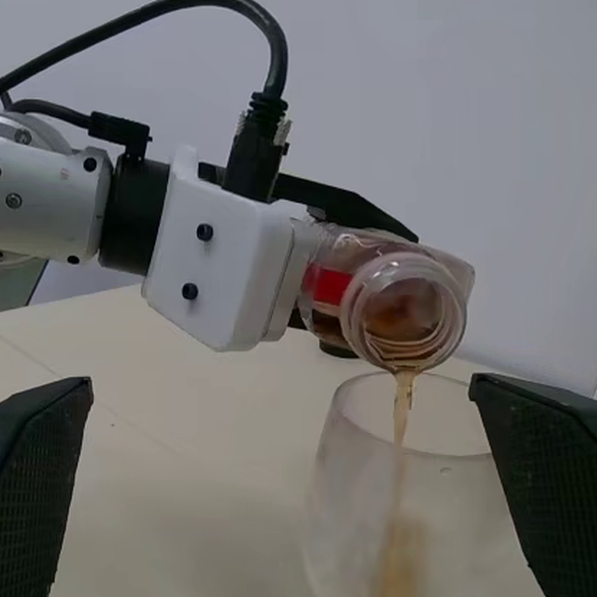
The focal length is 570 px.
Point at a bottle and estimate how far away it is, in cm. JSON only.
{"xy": [366, 312], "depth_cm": 19.7}
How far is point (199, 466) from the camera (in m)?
0.44
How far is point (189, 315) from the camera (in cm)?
20.1
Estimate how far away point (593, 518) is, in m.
0.07
